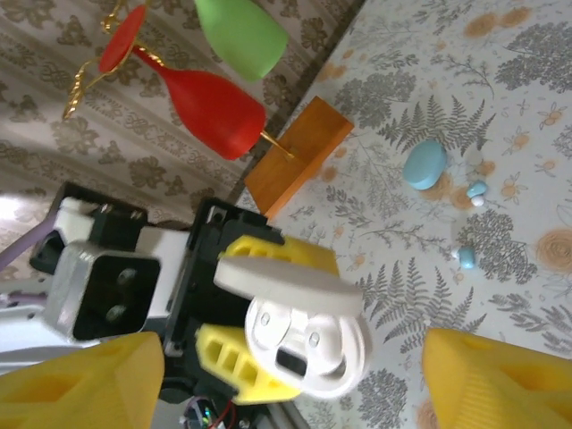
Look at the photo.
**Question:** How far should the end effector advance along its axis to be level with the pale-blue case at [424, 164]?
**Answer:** Roughly 33 cm.

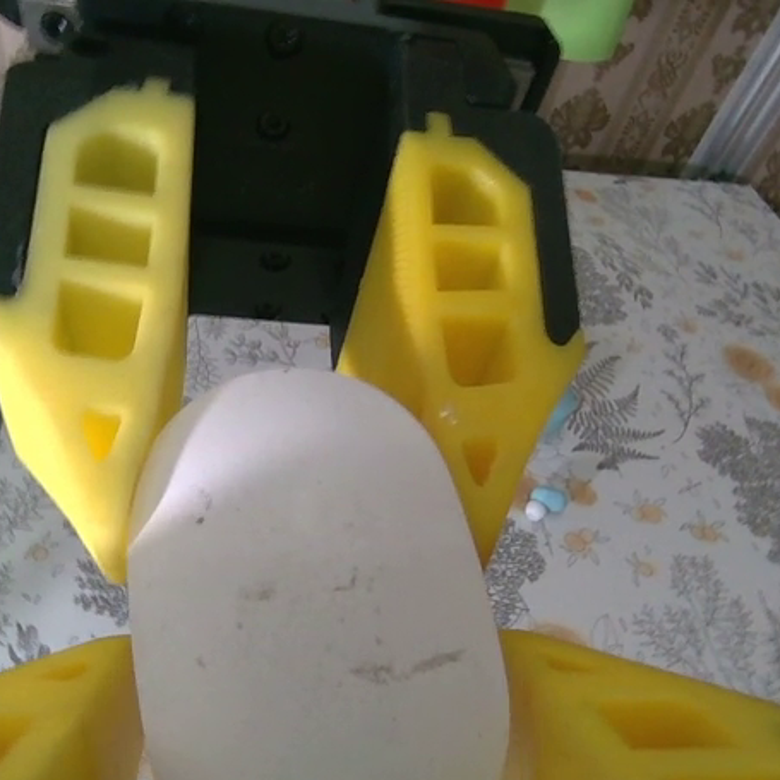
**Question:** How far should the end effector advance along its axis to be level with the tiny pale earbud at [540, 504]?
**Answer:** Roughly 27 cm.

